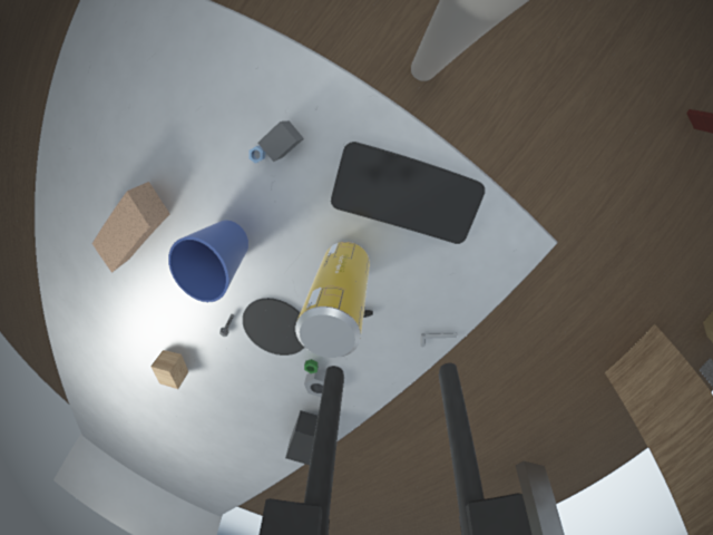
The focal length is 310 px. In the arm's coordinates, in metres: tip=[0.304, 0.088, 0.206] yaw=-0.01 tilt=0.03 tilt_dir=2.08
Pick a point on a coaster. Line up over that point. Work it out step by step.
Coaster: pixel (272, 326)
Going straight down, the gripper lands at: (390, 219)
Gap right in the picture ~ -0.163 m
Gap up in the picture ~ -0.147 m
Picture right, in the arm's axes = (cos(yaw), sin(yaw)) = (cos(-0.01), sin(-0.01)) = (1.000, -0.010)
Picture up, in the arm's axes = (-sin(yaw), cos(yaw)) = (0.010, 1.000)
Move = gap right * picture right + gap up * picture up = -0.163 * (1.000, -0.010) + (-0.147) * (0.010, 1.000) = (-0.164, -0.145) m
Goal = tip + move = (0.304, 0.088) + (-0.164, -0.145) = (0.140, -0.057) m
Distance to move = sqrt((-0.164)**2 + (-0.145)**2) = 0.219 m
Lined up already (within 0.02 m)? 0.219 >= 0.02, so no
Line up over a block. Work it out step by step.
Block: pixel (281, 140)
Going straight down, the gripper lands at: (390, 219)
Gap right in the picture ~ -0.102 m
Gap up in the picture ~ 0.090 m
Picture right, in the arm's axes = (cos(yaw), sin(yaw)) = (cos(-0.01), sin(-0.01)) = (1.000, -0.010)
Picture up, in the arm's axes = (-sin(yaw), cos(yaw)) = (0.010, 1.000)
Move = gap right * picture right + gap up * picture up = -0.102 * (1.000, -0.010) + 0.090 * (0.010, 1.000) = (-0.101, 0.091) m
Goal = tip + move = (0.304, 0.088) + (-0.101, 0.091) = (0.203, 0.179) m
Distance to move = sqrt((-0.101)**2 + 0.091**2) = 0.136 m
Lined up already (within 0.02 m)? 0.136 >= 0.02, so no
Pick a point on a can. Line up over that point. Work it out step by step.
Can: pixel (335, 302)
Going straight down, the gripper lands at: (390, 219)
Gap right in the picture ~ -0.043 m
Gap up in the picture ~ -0.027 m
Picture right, in the arm's axes = (cos(yaw), sin(yaw)) = (cos(-0.01), sin(-0.01)) = (1.000, -0.010)
Picture up, in the arm's axes = (-sin(yaw), cos(yaw)) = (0.010, 1.000)
Move = gap right * picture right + gap up * picture up = -0.043 * (1.000, -0.010) + (-0.027) * (0.010, 1.000) = (-0.043, -0.027) m
Goal = tip + move = (0.304, 0.088) + (-0.043, -0.027) = (0.261, 0.061) m
Distance to move = sqrt((-0.043)**2 + (-0.027)**2) = 0.051 m
Lined up already (within 0.02 m)? 0.051 >= 0.02, so no
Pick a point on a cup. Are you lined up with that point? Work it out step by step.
Cup: pixel (202, 262)
Going straight down, the gripper lands at: (390, 219)
Gap right in the picture ~ -0.222 m
Gap up in the picture ~ -0.033 m
Picture right, in the arm's axes = (cos(yaw), sin(yaw)) = (cos(-0.01), sin(-0.01)) = (1.000, -0.010)
Picture up, in the arm's axes = (-sin(yaw), cos(yaw)) = (0.010, 1.000)
Move = gap right * picture right + gap up * picture up = -0.222 * (1.000, -0.010) + (-0.033) * (0.010, 1.000) = (-0.222, -0.031) m
Goal = tip + move = (0.304, 0.088) + (-0.222, -0.031) = (0.082, 0.057) m
Distance to move = sqrt((-0.222)**2 + (-0.031)**2) = 0.224 m
Lined up (within 0.02 m)? 0.224 >= 0.02, so no
